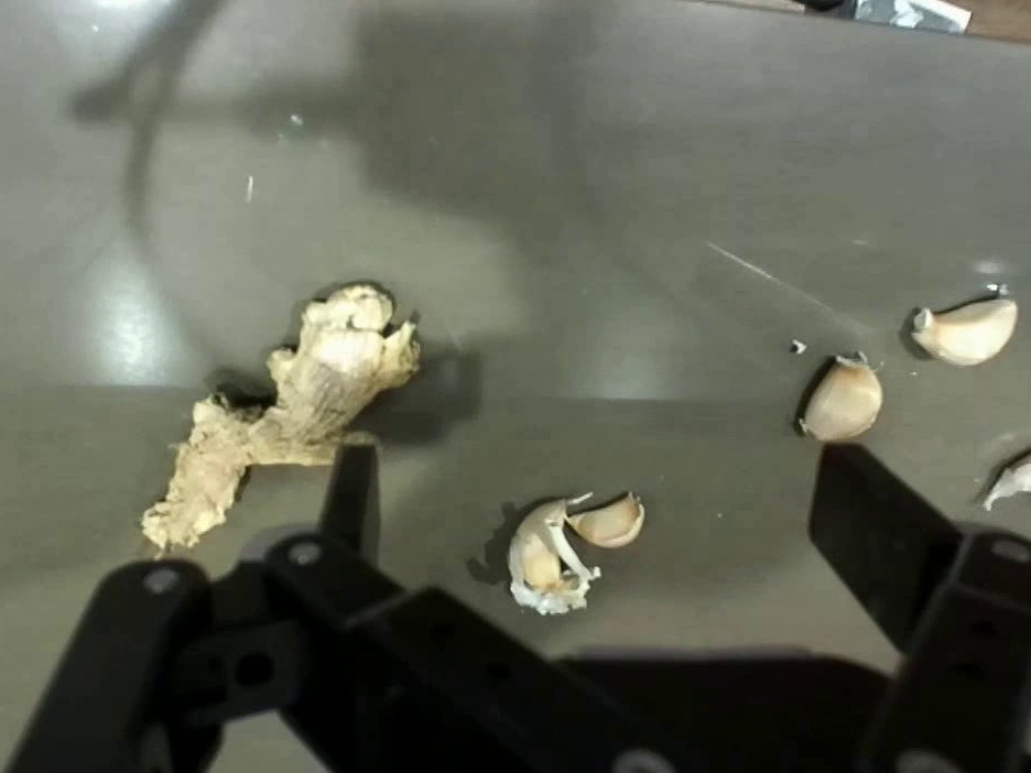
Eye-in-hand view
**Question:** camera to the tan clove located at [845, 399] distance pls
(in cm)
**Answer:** 26.5

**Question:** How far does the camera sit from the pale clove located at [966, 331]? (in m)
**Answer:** 0.267

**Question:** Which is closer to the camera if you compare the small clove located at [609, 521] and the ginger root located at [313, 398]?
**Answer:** ginger root

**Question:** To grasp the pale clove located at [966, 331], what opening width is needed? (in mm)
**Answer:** 21

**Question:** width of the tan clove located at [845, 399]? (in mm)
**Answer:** 23

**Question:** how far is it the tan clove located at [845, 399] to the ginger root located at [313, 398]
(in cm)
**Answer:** 17.2

